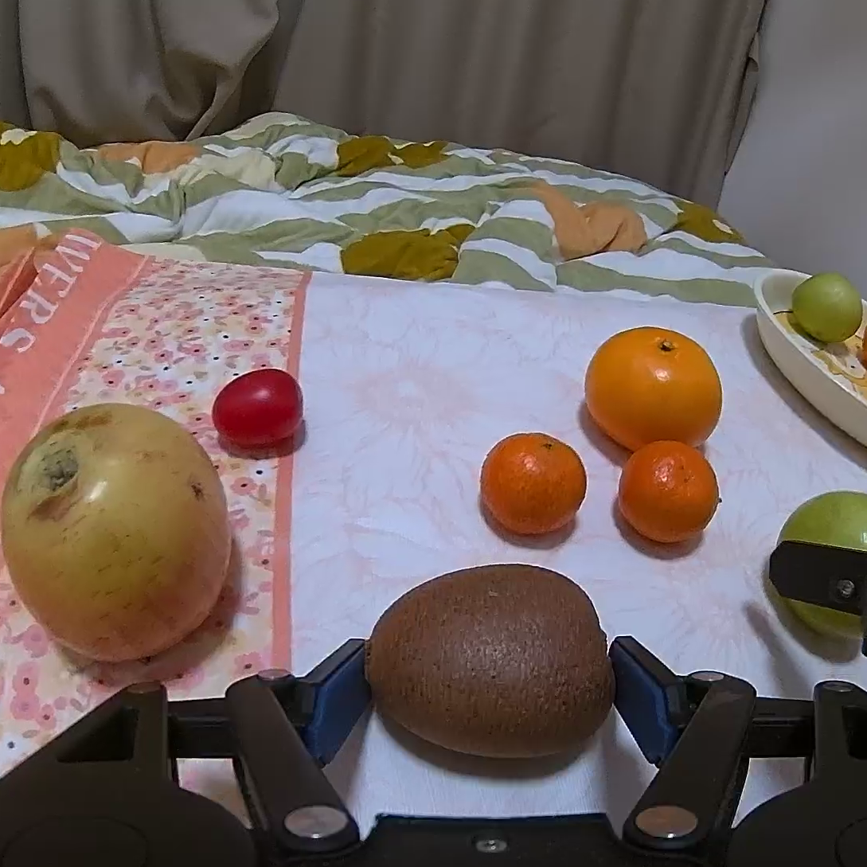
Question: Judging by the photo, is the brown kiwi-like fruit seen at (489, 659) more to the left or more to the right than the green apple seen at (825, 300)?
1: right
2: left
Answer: 2

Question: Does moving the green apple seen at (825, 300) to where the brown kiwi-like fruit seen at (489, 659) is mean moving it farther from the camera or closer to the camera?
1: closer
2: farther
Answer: 1

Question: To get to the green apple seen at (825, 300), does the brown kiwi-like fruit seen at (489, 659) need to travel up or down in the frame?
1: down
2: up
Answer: 2

